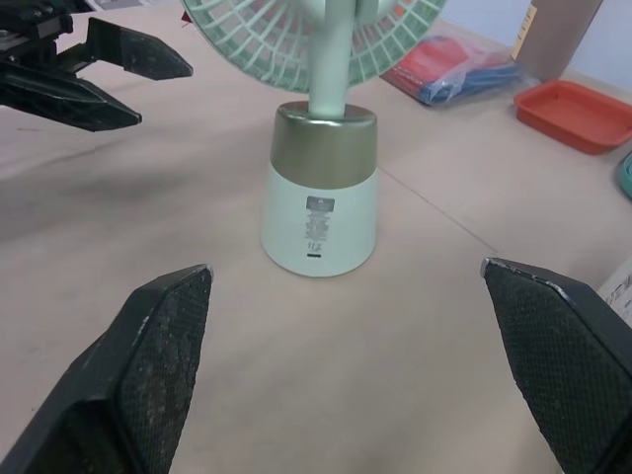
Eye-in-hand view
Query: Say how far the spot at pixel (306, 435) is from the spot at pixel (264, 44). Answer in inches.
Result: 7.8
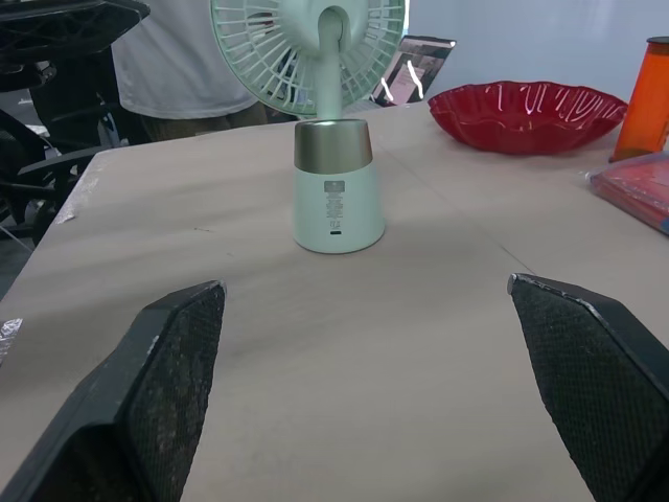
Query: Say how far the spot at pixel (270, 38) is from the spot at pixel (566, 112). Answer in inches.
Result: 18.9
